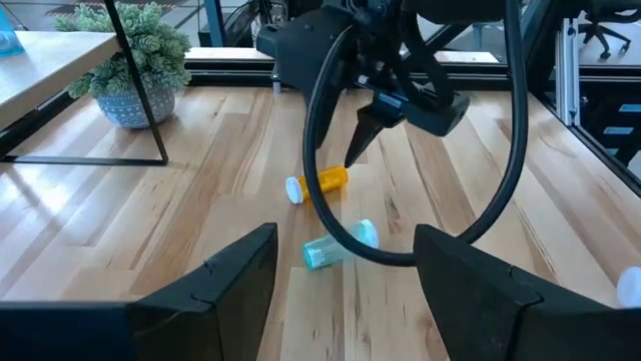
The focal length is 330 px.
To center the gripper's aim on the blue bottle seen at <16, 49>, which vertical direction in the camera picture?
up

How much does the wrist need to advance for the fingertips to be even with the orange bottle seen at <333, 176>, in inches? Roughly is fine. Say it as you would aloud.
nine inches

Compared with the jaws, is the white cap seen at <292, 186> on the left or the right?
left

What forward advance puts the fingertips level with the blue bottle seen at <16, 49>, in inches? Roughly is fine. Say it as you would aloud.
seven inches

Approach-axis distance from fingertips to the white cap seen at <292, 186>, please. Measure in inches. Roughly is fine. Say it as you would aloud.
eight inches

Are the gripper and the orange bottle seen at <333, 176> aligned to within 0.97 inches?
no

